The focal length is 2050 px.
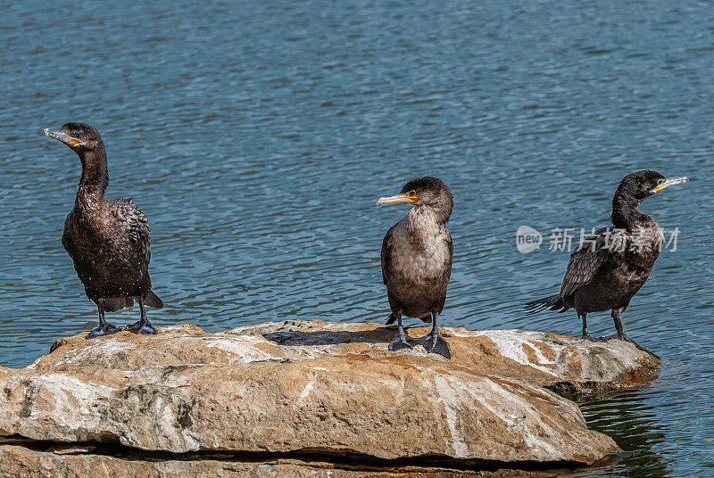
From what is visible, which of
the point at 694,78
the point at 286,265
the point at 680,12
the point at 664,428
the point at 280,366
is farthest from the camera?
the point at 680,12

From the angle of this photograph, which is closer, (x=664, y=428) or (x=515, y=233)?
(x=664, y=428)

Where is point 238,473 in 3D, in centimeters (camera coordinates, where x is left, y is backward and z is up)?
(67, -1160, -133)

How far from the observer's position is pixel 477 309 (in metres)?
20.6

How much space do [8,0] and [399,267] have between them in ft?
146

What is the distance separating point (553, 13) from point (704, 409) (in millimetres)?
33580

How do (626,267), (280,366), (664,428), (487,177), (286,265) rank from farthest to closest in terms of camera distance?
(487,177) > (286,265) > (626,267) > (664,428) > (280,366)

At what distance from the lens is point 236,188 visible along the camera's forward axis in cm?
2967

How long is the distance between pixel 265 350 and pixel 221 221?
1296 cm

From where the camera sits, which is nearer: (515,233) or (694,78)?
(515,233)

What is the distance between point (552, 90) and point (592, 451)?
24746 millimetres

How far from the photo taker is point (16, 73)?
43.7 meters

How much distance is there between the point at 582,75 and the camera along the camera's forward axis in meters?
38.4

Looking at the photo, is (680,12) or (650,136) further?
(680,12)

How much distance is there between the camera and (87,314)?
2134cm

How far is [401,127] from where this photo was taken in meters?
34.2

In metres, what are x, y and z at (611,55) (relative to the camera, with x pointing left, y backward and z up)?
(-5.02, -40.31, 3.61)

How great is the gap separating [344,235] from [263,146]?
26.2 feet

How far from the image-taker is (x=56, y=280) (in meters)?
23.4

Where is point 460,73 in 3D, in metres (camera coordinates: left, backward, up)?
(-2.01, -39.47, 3.19)

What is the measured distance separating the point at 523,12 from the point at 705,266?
87.2 ft

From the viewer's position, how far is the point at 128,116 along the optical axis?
121ft

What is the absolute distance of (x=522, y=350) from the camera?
1591 centimetres
